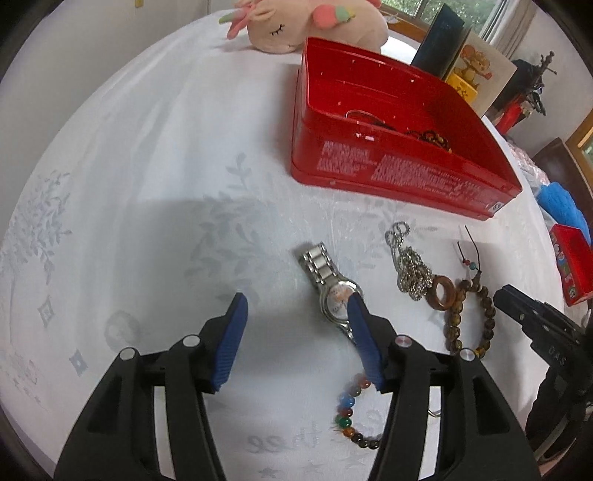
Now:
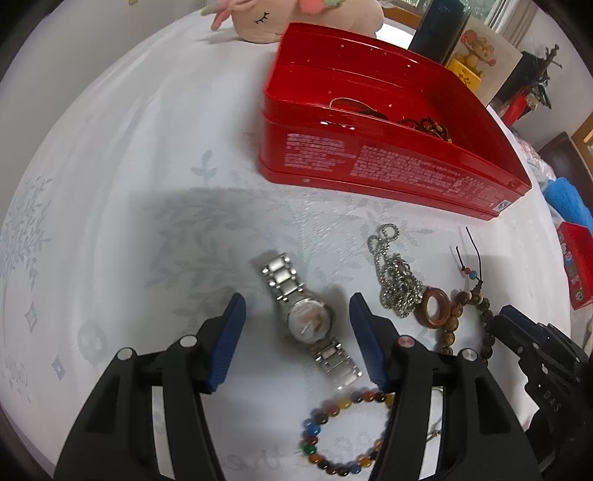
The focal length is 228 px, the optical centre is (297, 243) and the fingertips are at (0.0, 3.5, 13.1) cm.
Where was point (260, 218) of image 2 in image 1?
[295, 214]
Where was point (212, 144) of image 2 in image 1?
[244, 147]
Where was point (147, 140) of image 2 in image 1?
[177, 139]
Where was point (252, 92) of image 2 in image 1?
[274, 100]
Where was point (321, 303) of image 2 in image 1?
[353, 285]
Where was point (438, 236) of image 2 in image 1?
[442, 233]
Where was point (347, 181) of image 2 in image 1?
[367, 184]
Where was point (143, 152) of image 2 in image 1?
[174, 151]
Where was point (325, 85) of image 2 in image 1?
[341, 97]
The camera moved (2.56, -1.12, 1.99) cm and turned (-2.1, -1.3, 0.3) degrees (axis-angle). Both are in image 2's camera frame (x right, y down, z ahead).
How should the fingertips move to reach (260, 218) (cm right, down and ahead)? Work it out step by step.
In image 1: (295, 214)
Lens distortion: small
Corrected for the turn = (295, 214) rotated by (2.1, 1.3, -0.3) degrees = (300, 205)
Disparity in x = 300 − 260 = 40 px
Pixels from centre = 300 − 297 = 3 px
Depth = (focal length × move right − pixels from centre × move ahead) / disparity = (228 × 2.56 − 3 × 1.99) / 40 = (583.68 − 5.97) / 40 = 577.71 / 40 = 14.4 cm
Right of the camera = (x − centre x) × depth / focal length = (260 − 297) × 14.4 / 228 = -2.3 cm
Down from the camera = (y − centre y) × depth / focal length = (218 − 243) × 14.4 / 228 = -1.6 cm
From the fingertips = (right, down, depth) − fingertips = (-2.3, -1.6, 14.4) − (0.0, 3.5, 13.1) = (-2.3, -5.1, 1.3) cm
Between the fingers? no
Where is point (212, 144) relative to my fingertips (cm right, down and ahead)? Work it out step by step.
In image 1: (244, 147)
Lens distortion: too large to triangulate
Depth by eye ≈ 16.4 cm
Right of the camera ≈ -6.9 cm
Down from the camera ≈ -8.0 cm
From the fingertips = (right, down, depth) − fingertips = (-6.9, -8.0, 16.4) − (0.0, 3.5, 13.1) = (-6.9, -11.5, 3.3) cm
Between the fingers? no
